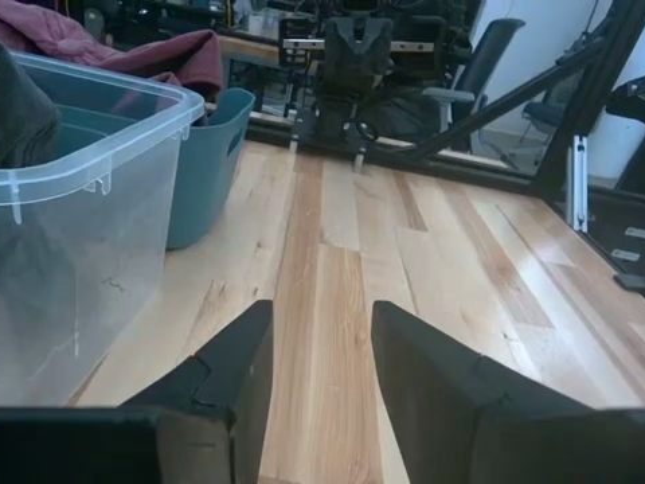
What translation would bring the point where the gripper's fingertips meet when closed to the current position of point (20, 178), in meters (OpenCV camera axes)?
(-0.105, -0.042, 0.031)

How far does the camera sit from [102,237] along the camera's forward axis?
22.3cm

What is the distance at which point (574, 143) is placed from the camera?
0.677 m

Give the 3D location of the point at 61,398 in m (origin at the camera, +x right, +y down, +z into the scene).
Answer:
(-0.146, 0.087, 0.229)

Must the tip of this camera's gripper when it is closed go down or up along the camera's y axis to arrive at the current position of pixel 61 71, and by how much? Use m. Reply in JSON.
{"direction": "up", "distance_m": 0.137}

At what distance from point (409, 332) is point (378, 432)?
20.2 centimetres

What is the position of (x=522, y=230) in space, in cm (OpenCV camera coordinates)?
(26.3, -1.5, 59.9)

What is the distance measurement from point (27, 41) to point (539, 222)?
63.3cm

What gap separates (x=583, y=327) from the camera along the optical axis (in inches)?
16.46

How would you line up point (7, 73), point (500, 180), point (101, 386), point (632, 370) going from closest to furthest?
point (7, 73)
point (101, 386)
point (632, 370)
point (500, 180)

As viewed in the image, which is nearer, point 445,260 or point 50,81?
point 50,81

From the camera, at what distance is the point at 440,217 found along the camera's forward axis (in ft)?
1.899

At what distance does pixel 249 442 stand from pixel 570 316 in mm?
435

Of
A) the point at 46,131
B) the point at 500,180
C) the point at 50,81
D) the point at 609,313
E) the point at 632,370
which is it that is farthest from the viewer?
the point at 500,180

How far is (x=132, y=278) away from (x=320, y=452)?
161 millimetres

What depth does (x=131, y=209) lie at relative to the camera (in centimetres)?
24.4

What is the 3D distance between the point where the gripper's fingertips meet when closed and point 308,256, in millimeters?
314

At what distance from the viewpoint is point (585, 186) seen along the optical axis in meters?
0.660

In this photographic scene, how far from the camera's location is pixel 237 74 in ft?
6.398

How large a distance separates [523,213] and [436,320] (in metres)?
0.361

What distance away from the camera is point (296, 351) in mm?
306

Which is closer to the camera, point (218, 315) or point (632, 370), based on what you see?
point (218, 315)

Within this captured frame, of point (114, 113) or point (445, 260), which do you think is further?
point (445, 260)

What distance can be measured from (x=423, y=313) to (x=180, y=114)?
0.836 feet

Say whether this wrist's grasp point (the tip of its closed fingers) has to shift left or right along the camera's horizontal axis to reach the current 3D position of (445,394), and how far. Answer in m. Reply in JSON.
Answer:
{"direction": "right", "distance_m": 0.018}

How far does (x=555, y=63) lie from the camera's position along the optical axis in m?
0.642

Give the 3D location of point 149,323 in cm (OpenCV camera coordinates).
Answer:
(-12.2, 5.7, 29.7)
